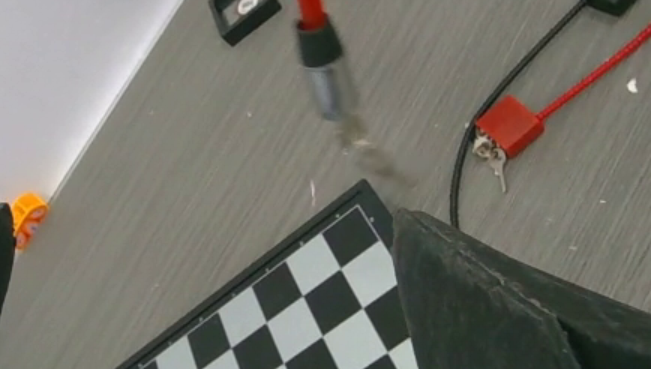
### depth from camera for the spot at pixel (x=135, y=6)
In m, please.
0.757 meters.

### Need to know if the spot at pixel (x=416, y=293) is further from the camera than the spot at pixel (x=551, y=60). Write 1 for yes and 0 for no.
0

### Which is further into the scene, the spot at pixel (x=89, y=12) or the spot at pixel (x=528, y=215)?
The spot at pixel (x=89, y=12).

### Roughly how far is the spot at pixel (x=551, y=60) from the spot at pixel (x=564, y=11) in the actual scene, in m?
0.043 meters.

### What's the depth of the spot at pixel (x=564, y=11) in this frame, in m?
0.507 meters.

